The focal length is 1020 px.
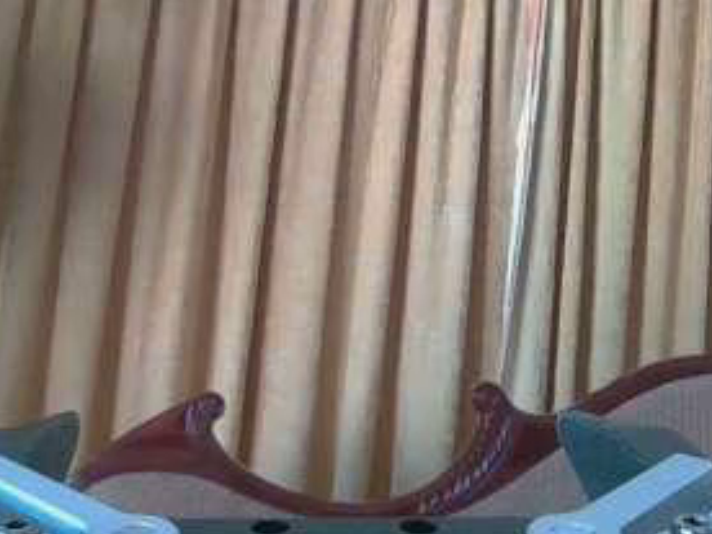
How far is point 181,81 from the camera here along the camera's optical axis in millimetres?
2586

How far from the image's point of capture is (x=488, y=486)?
2072 millimetres

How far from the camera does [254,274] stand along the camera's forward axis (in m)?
2.574

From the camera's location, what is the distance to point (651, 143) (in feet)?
8.934

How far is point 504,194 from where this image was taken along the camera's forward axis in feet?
8.647

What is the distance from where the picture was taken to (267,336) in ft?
8.439

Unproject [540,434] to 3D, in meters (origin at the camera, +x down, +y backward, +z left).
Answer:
(0.332, -2.101, -0.365)

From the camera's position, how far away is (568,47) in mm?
2684

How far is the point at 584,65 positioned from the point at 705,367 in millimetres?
922

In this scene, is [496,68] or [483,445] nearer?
[483,445]

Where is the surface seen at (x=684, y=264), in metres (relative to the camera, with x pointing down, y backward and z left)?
(-0.012, -2.710, -0.845)

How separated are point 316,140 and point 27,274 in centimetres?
81.4

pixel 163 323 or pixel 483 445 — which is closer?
pixel 483 445

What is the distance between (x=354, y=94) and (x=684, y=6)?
3.023ft

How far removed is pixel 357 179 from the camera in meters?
2.614

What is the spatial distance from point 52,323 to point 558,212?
132.6cm

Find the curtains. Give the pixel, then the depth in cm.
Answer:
(475, 161), 262.6 cm
